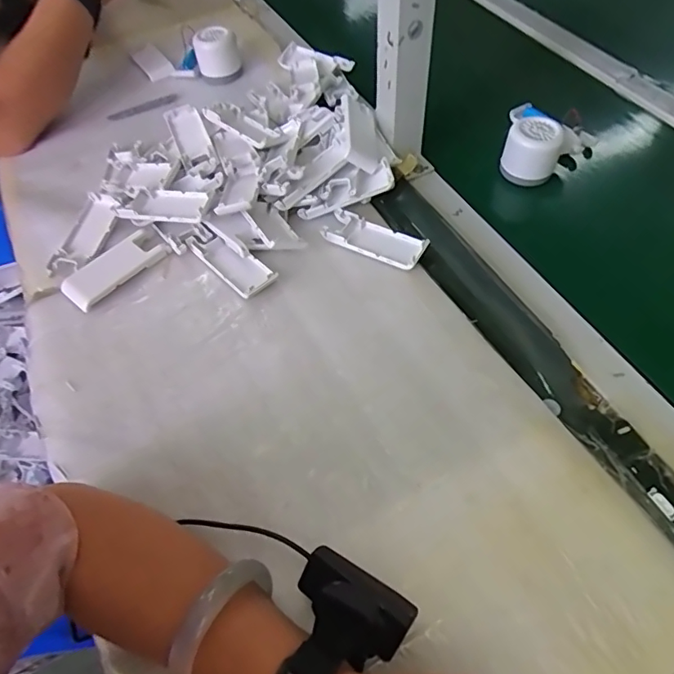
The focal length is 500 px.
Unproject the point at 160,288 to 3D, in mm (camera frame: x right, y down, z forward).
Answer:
(-169, -46, 481)

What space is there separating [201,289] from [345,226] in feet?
0.519

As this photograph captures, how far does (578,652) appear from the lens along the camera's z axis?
0.303m

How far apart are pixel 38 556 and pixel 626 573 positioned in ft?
1.168

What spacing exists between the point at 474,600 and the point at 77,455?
1.009ft

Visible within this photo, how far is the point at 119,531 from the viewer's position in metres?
0.314

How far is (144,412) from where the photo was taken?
1.339 ft

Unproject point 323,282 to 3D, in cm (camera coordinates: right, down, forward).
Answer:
(-1.3, -5.3, 48.6)

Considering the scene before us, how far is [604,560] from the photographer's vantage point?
1.085 ft

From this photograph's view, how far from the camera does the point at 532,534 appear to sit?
1.119 ft

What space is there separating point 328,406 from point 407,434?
67mm

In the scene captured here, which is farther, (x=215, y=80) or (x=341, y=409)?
(x=215, y=80)

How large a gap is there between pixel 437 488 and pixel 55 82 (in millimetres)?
634

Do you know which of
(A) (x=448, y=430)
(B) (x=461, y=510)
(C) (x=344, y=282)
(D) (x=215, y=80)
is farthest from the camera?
(D) (x=215, y=80)

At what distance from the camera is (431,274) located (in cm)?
48.7

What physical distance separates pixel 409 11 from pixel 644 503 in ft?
1.501

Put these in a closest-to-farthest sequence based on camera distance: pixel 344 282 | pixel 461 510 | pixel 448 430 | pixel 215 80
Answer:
pixel 461 510 → pixel 448 430 → pixel 344 282 → pixel 215 80

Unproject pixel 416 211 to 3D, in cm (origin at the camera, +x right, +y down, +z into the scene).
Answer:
(8.6, -13.6, 54.2)

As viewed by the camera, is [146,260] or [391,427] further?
[146,260]

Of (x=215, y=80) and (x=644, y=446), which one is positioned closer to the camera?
(x=644, y=446)

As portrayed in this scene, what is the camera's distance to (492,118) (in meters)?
0.782

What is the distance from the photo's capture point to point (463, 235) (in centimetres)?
51.5

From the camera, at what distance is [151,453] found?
38.6cm
